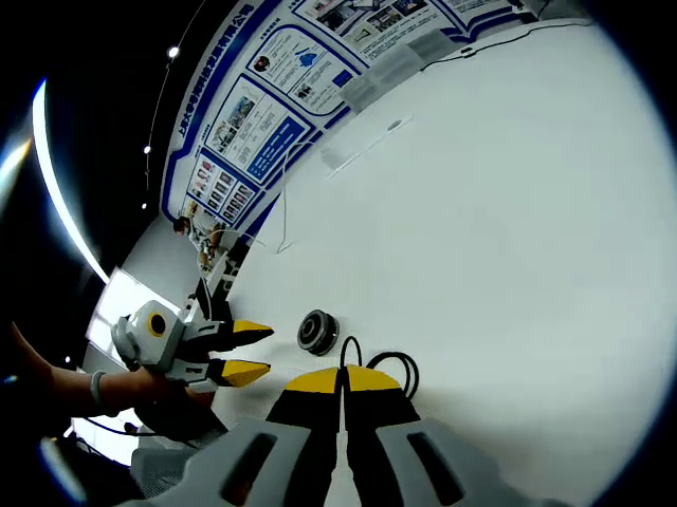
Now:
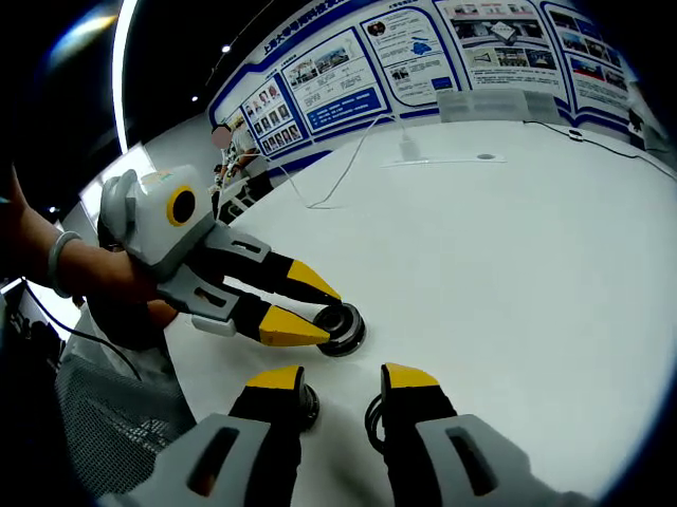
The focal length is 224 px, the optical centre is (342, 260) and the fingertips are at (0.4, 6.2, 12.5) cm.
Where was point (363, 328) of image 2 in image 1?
[332, 321]
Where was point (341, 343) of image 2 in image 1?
[318, 341]
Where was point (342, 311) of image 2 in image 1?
[312, 317]
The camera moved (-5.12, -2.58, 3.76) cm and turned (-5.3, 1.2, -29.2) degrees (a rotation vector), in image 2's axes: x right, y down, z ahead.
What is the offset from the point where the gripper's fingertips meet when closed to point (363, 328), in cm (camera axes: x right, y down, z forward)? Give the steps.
Match in image 1: (332, 321)
Lens distortion: small
Without the rotation = (332, 321) rotated by (5.3, -1.2, 29.2) degrees = (305, 287)
Disparity in x = 305 − 363 = -58 px
Pixels from centre = 305 − 342 = -37 px
Depth = (focal length × move right − pixels from centre × move ahead) ÷ disparity = (224 × (-5.12) − (-37) × 3.76) ÷ (-58) = (-1146.88 − (-139.12)) ÷ (-58) = -1007.76 ÷ (-58) = 17.4 cm
Right of the camera = (x − centre x) × depth ÷ focal length = (363 − 342) × 17.4 ÷ 224 = 1.6 cm
Down from the camera = (y − centre y) × depth ÷ focal length = (328 − 260) × 17.4 ÷ 224 = 5.3 cm
From the fingertips = (right, down, depth) − fingertips = (1.6, 5.3, 17.4) − (0.4, 6.2, 12.5) = (1.2, -0.9, 4.9) cm
Is that point where the fingertips would close? no
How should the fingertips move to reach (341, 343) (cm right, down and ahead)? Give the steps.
Match in image 1: (318, 341)
Lens distortion: small
Without the rotation = (318, 341) rotated by (5.3, -1.2, 29.2) degrees = (283, 297)
Disparity in x = 283 − 341 = -58 px
Pixels from centre = 283 − 342 = -59 px
Depth = (focal length × move right − pixels from centre × move ahead) ÷ disparity = (224 × (-5.12) − (-59) × 3.76) ÷ (-58) = (-1146.88 − (-221.84)) ÷ (-58) = -925.04 ÷ (-58) = 15.9 cm
Right of the camera ≈ -0.1 cm
Down from the camera ≈ 6.2 cm
From the fingertips = (right, down, depth) − fingertips = (-0.1, 6.2, 15.9) − (0.4, 6.2, 12.5) = (-0.5, 0.0, 3.4) cm
Is that point where the fingertips would close? no
